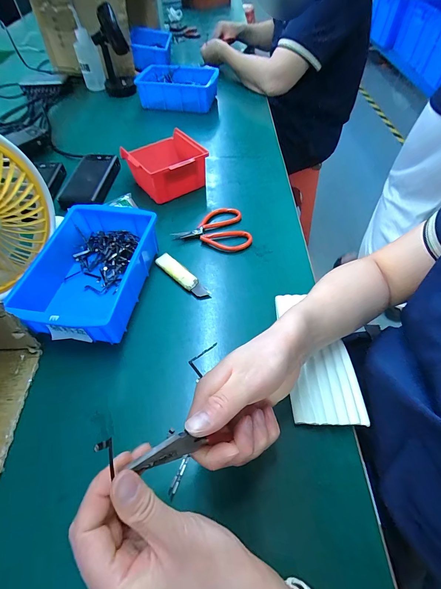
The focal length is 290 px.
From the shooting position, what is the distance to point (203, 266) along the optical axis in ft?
1.471

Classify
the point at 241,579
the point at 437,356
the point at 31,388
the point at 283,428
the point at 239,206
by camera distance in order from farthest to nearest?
the point at 239,206 → the point at 31,388 → the point at 283,428 → the point at 437,356 → the point at 241,579

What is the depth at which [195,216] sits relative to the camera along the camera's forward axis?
52.7 cm

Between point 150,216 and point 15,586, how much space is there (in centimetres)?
41.2

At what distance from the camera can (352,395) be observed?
31.8 centimetres

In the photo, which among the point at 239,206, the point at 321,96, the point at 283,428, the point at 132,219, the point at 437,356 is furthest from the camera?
the point at 321,96

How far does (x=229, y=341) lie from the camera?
0.371m

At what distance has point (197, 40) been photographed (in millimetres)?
1211

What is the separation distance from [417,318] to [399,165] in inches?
37.01

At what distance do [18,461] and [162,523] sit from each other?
0.712ft

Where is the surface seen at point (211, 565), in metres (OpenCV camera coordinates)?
(-0.005, 0.150, 0.159)

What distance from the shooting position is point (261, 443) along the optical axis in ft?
0.742

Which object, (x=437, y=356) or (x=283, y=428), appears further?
(x=283, y=428)

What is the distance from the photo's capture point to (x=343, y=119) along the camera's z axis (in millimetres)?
1030

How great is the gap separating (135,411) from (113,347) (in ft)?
0.286

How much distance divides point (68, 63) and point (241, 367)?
136.5 centimetres

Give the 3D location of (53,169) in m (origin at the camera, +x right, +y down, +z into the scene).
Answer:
(-0.344, -0.256, 0.592)

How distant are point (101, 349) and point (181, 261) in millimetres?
175

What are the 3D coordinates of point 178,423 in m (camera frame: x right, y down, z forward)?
(-0.046, 0.140, 0.312)

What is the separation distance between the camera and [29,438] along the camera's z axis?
1.002 ft

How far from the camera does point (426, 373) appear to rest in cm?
24.6

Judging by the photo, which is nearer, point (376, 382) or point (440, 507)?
point (440, 507)

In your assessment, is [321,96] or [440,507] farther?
[321,96]
